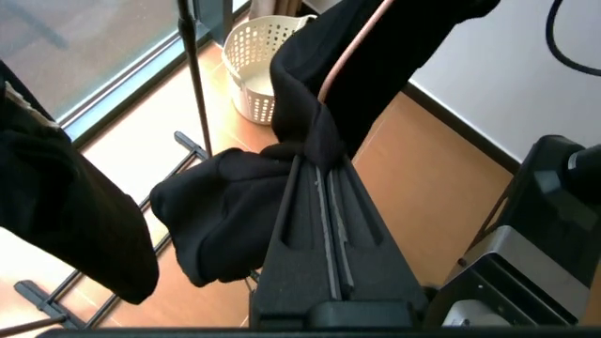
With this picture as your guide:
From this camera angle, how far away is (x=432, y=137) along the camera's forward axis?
5.229 ft

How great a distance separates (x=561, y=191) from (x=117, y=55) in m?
1.485

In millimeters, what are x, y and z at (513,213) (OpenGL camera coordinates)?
(323, -66, -449)

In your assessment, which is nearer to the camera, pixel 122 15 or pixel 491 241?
pixel 491 241

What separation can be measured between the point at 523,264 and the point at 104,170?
1.374m

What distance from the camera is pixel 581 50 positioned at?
105.9cm

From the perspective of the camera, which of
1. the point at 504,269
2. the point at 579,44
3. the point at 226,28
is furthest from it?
the point at 226,28

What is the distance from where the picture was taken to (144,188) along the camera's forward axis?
1.234 metres

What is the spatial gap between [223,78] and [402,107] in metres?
0.940

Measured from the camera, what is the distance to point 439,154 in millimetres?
1566

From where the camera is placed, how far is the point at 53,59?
1055 millimetres

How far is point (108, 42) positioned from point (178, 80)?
31.5 centimetres

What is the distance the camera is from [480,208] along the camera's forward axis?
150.6cm

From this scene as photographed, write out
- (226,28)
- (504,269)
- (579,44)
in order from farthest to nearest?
(226,28), (579,44), (504,269)

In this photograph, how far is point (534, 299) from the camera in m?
0.416

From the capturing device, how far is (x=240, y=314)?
115.2cm

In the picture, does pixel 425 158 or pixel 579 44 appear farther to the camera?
pixel 425 158

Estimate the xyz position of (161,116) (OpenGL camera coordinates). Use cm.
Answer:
(-60.3, 23.4, -134.8)

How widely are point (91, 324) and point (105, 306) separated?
0.063 m

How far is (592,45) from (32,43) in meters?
1.871

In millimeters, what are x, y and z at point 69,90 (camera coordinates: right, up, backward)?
(-894, 310, -1182)

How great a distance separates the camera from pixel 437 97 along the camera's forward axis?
62.01 inches

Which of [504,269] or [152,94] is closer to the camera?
[504,269]
